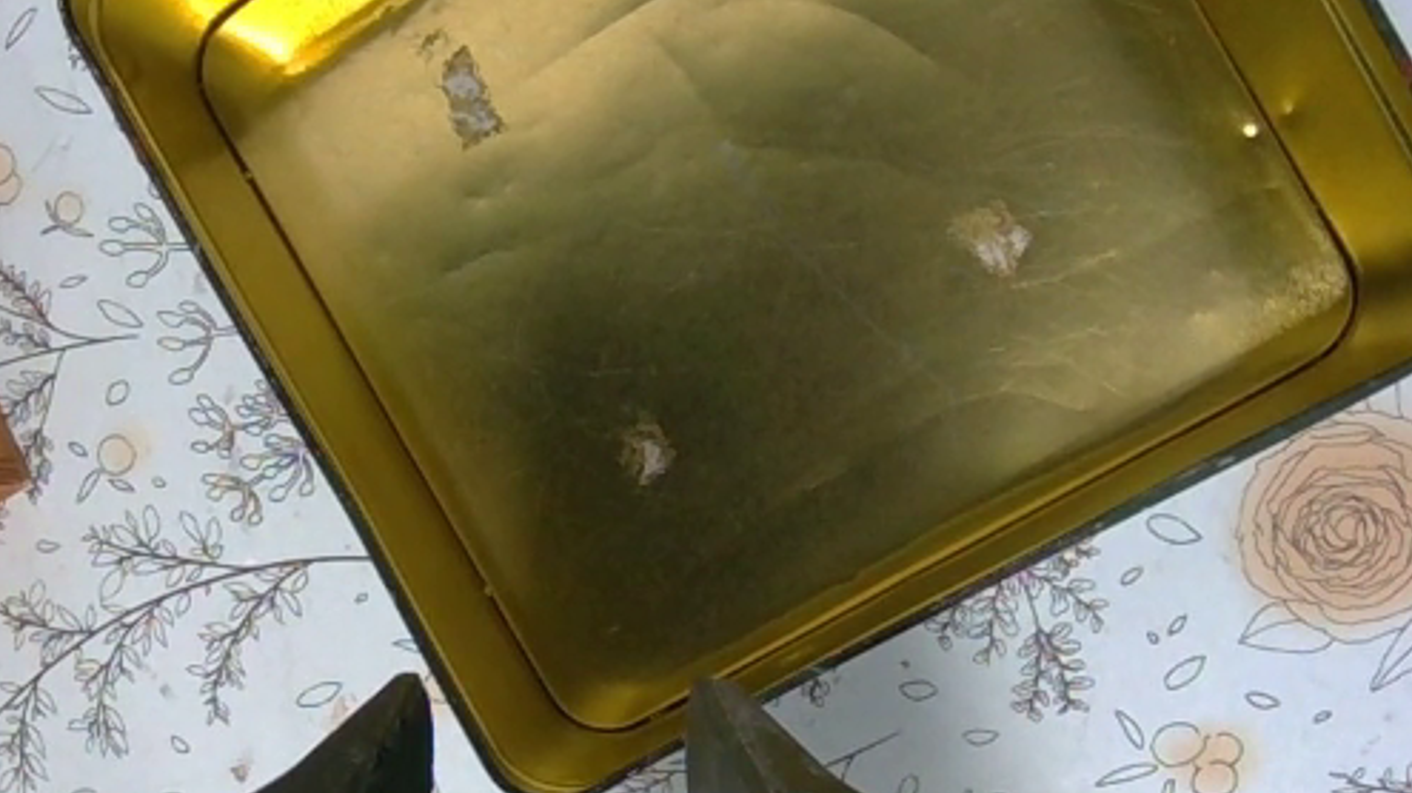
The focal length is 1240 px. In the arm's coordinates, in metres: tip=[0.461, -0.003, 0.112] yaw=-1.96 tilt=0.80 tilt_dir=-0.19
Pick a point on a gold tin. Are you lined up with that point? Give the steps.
Gold tin: at (802, 209)
Going straight down, the gripper lands at: (666, 596)
Gap right in the picture ≈ 0.026 m
Gap up in the picture ≈ 0.074 m
Picture right, in the arm's axes = (cos(yaw), sin(yaw)) = (cos(-1.96), sin(-1.96)) = (-0.379, -0.925)
Picture up, in the arm's axes = (-sin(yaw), cos(yaw)) = (0.925, -0.379)
Move = gap right * picture right + gap up * picture up = 0.026 * (-0.379, -0.925) + 0.074 * (0.925, -0.379) = (0.059, -0.052) m
New position = tip + move = (0.461, -0.003) + (0.059, -0.052) = (0.520, -0.055) m
Distance to move = sqrt(0.059^2 + (-0.052)^2) = 0.079 m
Lined up (within 0.02 m)? 0.079 >= 0.02, so no
